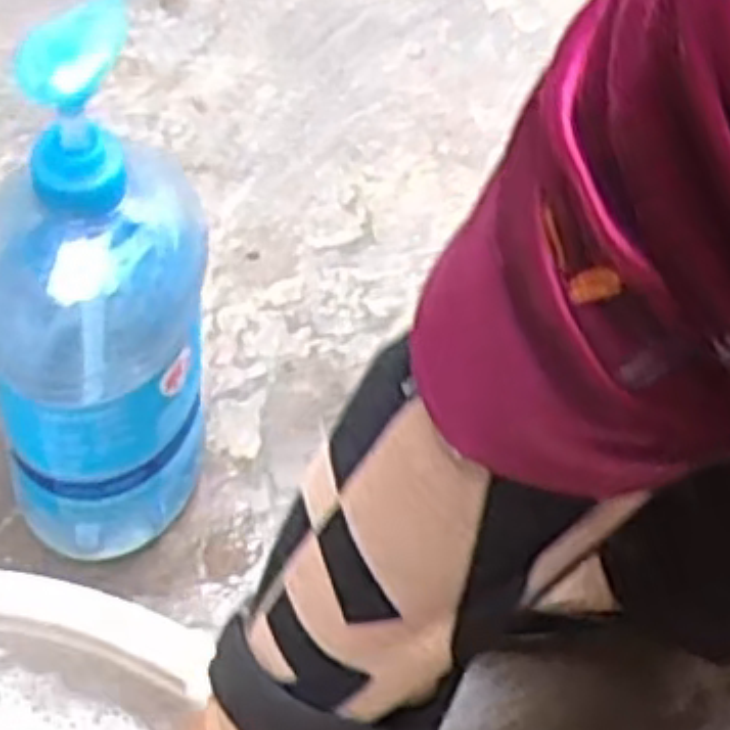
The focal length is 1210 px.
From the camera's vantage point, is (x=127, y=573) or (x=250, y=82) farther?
(x=250, y=82)

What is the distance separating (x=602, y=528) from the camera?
28.9 cm

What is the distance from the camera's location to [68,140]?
1.457 feet

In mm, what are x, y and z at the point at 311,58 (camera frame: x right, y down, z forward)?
(-38, -216, 867)

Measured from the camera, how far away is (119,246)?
466mm

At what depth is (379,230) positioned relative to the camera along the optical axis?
76.8 centimetres

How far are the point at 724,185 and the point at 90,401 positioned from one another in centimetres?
33.6

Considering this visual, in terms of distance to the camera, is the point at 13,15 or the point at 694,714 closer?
the point at 694,714

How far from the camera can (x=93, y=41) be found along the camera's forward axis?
0.427m

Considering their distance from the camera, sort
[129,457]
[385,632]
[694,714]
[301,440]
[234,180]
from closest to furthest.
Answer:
[385,632], [129,457], [694,714], [301,440], [234,180]

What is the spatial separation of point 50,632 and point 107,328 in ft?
0.410

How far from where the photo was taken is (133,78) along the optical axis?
2.713 ft

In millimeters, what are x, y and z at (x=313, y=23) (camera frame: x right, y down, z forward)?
(-38, -248, 895)

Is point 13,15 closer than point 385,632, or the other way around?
point 385,632

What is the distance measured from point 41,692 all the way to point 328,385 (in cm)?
25.9

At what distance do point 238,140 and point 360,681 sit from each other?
21.44 inches

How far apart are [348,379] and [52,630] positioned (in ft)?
0.889

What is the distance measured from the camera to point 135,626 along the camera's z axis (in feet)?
1.546

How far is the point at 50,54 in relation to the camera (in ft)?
1.378

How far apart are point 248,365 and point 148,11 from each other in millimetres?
325

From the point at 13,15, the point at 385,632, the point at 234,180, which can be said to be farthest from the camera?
the point at 13,15

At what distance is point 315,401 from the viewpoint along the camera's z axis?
683mm

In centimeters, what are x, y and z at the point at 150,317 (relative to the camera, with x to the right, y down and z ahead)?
(-8.6, -1.9, 48.3)
